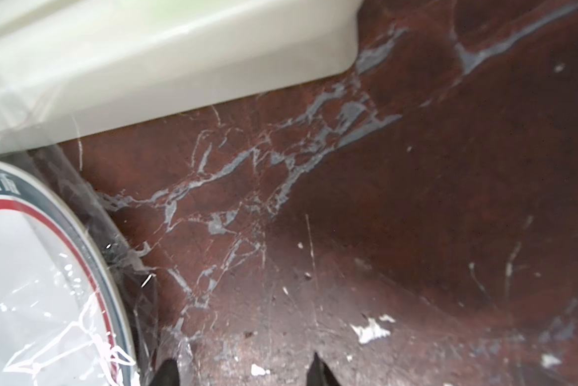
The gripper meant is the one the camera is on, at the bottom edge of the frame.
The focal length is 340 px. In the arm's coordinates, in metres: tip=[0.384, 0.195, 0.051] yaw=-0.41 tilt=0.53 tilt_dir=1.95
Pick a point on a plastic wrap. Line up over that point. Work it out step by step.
Plastic wrap: pixel (79, 337)
Spot straight below the gripper: (284, 307)
Gap right in the image: about -0.107 m
Gap up in the image: about -0.031 m
Image right, in the arm's axes = (cos(yaw), sin(yaw)) = (cos(-0.41), sin(-0.41)) = (0.917, -0.399)
Image up, in the arm's axes = (-sin(yaw), cos(yaw)) = (0.399, 0.917)
Move = gap right * image right + gap up * image up = -0.107 * (0.917, -0.399) + (-0.031) * (0.399, 0.917) = (-0.110, 0.014) m
Goal = tip + move = (0.384, 0.195) + (-0.110, 0.014) = (0.274, 0.209) m
Distance to move = sqrt((-0.110)^2 + 0.014^2) = 0.111 m
Already lined up (within 0.02 m)? 0.111 >= 0.02, so no
